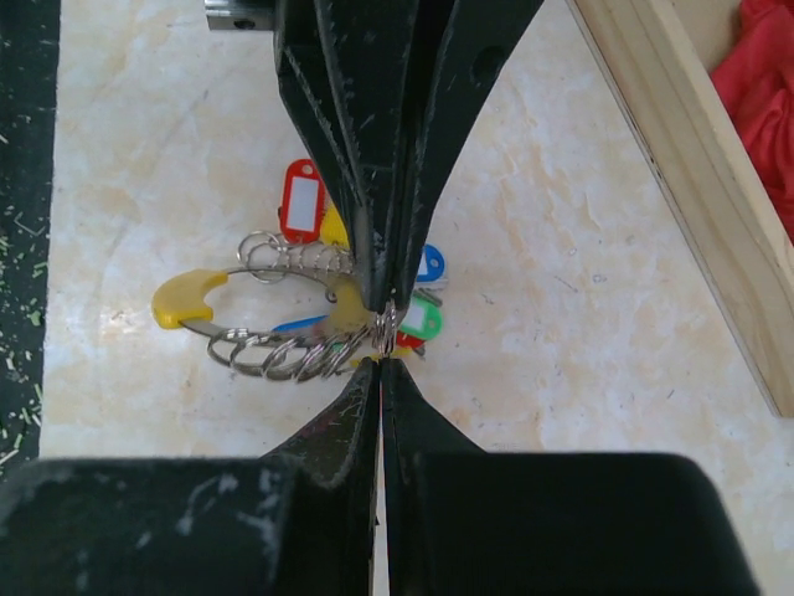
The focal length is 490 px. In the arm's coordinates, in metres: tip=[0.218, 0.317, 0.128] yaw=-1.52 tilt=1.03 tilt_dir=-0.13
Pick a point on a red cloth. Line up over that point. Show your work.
Red cloth: at (753, 81)
Going straight down, the gripper lands at: (323, 367)
Offset right in the image ≈ 0.278 m
Offset up in the image ≈ 0.192 m
Image right, in the arm's axes = (cos(yaw), sin(yaw)) = (cos(-1.52), sin(-1.52)) = (0.051, -0.999)
Image up, in the arm's axes = (-sin(yaw), cos(yaw)) = (0.999, 0.051)
Move = offset right × image right + offset up × image up = 0.278 × (0.051, -0.999) + 0.192 × (0.999, 0.051) = (0.206, -0.268) m
Target = tip + move = (0.218, 0.317) + (0.206, -0.268) = (0.424, 0.049) m
Length of the move = √(0.206² + (-0.268)²) = 0.338 m
Already lined up (within 0.02 m)? 0.338 ≥ 0.02, so no
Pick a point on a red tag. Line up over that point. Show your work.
Red tag: at (302, 201)
Going straight down, the gripper lands at: (323, 367)
Offset right in the image ≈ -0.015 m
Offset up in the image ≈ 0.089 m
Image right, in the arm's axes = (cos(yaw), sin(yaw)) = (cos(-1.52), sin(-1.52)) = (0.051, -0.999)
Image up, in the arm's axes = (-sin(yaw), cos(yaw)) = (0.999, 0.051)
Move = offset right × image right + offset up × image up = -0.015 × (0.051, -0.999) + 0.089 × (0.999, 0.051) = (0.088, 0.020) m
Target = tip + move = (0.218, 0.317) + (0.088, 0.020) = (0.306, 0.337) m
Length of the move = √(0.088² + 0.020²) = 0.090 m
Already lined up (within 0.02 m)? 0.090 ≥ 0.02, so no
